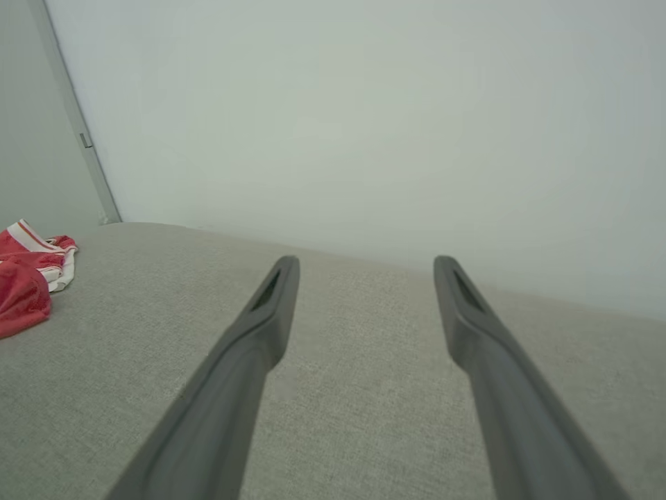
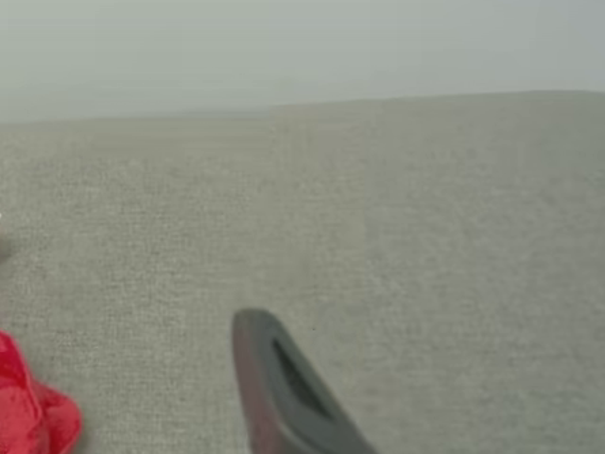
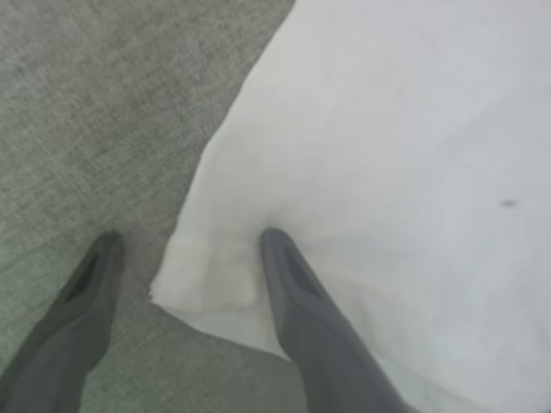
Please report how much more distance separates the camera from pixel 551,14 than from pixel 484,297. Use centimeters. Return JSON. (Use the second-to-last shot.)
{"value_cm": 33.3}
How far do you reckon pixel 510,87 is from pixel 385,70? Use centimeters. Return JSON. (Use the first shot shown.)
{"value_cm": 18.5}
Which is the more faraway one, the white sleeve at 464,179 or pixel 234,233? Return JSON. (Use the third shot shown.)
{"value": "white sleeve at 464,179"}
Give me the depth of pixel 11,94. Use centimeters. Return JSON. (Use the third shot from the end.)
{"value_cm": 73.8}
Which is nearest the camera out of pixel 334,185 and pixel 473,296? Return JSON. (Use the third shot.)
{"value": "pixel 334,185"}
